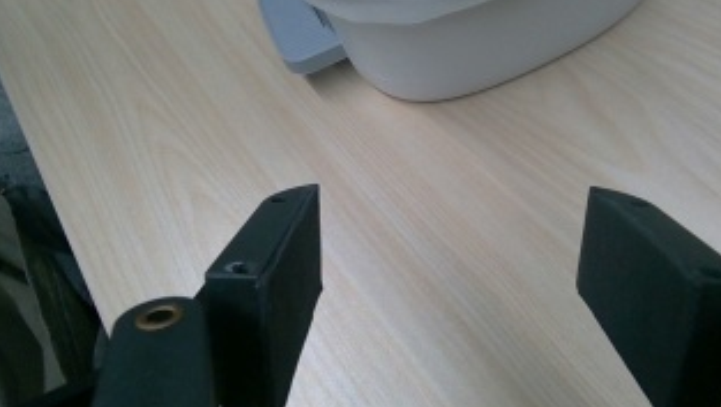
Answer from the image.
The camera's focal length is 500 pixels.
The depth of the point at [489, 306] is 20.5 cm.
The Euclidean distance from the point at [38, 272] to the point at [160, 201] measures 15.3 cm.
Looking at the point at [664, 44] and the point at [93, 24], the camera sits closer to the point at [664, 44].
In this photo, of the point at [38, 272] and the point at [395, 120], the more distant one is the point at [38, 272].
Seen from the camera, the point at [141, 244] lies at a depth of 26.7 cm.
